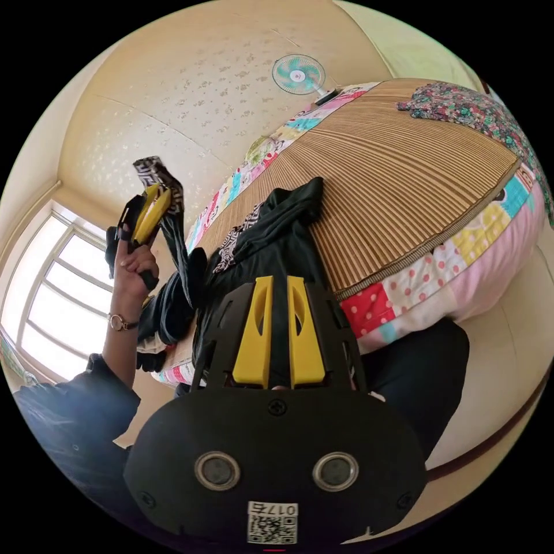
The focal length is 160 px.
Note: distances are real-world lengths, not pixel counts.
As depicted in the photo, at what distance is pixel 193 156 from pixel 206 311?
1.52m

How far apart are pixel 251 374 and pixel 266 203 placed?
18.82 inches

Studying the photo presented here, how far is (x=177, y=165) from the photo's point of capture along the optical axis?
1142mm

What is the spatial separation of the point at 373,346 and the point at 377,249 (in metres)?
0.13

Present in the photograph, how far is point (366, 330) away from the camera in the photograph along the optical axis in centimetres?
18.5

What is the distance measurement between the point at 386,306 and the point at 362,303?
3.2 centimetres

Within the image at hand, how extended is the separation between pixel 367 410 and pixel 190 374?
24.04 inches

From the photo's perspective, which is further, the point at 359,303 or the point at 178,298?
the point at 178,298

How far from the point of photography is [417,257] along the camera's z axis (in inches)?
6.02

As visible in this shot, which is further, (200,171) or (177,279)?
(200,171)

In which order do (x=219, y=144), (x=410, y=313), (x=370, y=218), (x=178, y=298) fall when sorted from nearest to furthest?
(x=410, y=313), (x=370, y=218), (x=178, y=298), (x=219, y=144)

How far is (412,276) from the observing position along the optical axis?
15.6 centimetres

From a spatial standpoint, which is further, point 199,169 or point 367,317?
point 199,169

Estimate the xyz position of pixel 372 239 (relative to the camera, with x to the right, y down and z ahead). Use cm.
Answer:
(13.5, -6.2, 20.5)

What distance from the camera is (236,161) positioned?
4.037 ft

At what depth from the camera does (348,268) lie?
215mm

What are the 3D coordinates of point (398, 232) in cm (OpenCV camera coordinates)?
(16.4, -6.9, 18.0)

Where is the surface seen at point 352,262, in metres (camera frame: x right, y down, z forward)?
(0.105, -0.029, 0.214)

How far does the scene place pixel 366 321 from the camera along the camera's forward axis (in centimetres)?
18.5

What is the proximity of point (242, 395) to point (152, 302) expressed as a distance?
3.082 ft

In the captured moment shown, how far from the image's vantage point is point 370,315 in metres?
0.18

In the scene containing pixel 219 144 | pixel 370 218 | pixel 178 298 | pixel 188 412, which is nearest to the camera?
pixel 188 412

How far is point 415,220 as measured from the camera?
0.16m
